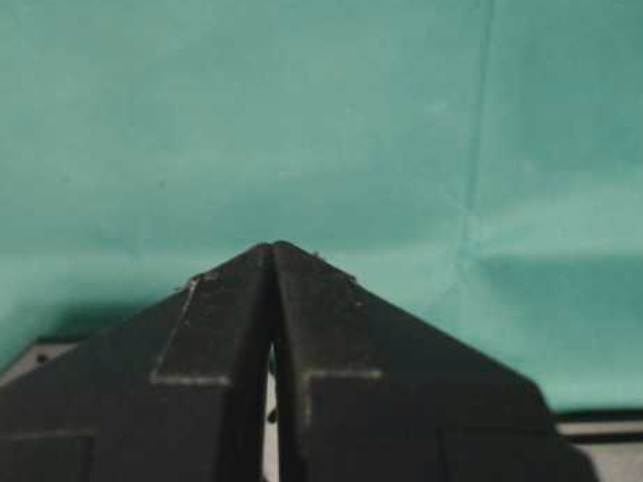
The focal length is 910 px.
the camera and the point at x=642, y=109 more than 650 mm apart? no
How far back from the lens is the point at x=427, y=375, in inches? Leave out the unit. 3.6
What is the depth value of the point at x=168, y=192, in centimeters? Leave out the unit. 39.8
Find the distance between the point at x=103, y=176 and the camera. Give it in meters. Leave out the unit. 0.390
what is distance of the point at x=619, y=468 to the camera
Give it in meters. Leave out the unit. 0.510
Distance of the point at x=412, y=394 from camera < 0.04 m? no
